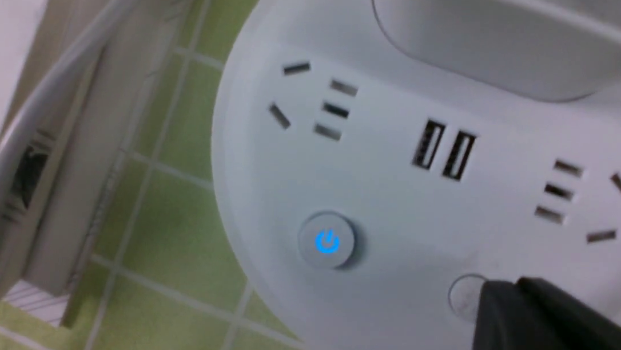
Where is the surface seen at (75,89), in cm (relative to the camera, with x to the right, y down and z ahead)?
(-7.5, -2.7, 16.9)

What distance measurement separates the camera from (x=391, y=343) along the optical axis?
14.5 cm

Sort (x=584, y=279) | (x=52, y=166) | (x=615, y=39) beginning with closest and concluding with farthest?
(x=615, y=39)
(x=584, y=279)
(x=52, y=166)

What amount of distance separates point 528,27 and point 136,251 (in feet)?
0.485

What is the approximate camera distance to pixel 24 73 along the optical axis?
15.3 centimetres

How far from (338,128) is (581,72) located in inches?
2.44

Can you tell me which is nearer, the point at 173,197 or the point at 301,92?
the point at 301,92

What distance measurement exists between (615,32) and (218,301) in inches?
5.70

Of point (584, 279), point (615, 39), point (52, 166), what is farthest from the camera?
point (52, 166)

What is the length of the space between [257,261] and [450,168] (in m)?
0.061

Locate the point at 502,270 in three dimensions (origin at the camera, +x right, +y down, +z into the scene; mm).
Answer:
(52, 26, 139)

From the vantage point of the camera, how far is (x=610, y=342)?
73 millimetres

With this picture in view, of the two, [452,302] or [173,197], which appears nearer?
[452,302]

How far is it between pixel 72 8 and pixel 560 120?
14.3cm

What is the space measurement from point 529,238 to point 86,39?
13.3 cm

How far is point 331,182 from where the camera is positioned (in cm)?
14.5

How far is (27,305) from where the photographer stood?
0.190 meters

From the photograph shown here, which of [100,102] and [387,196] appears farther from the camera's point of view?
[100,102]

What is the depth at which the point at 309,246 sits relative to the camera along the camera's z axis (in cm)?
14.4

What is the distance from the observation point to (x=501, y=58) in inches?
4.49

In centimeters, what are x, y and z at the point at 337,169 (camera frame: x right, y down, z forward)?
(0.8, -0.1, 14.4)

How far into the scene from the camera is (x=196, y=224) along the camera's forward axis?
0.183 metres

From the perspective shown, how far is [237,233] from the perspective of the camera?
0.153m
